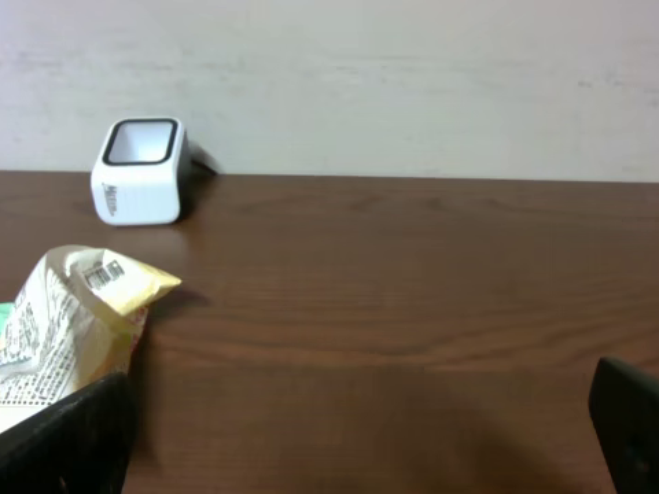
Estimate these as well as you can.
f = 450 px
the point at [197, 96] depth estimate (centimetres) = 57.1
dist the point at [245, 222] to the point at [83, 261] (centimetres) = 20.2
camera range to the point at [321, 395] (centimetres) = 29.8
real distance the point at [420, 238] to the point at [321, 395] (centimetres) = 22.7
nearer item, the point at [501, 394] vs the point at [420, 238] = point at [501, 394]
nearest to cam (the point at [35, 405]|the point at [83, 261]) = point at [35, 405]
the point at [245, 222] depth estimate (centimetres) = 50.2
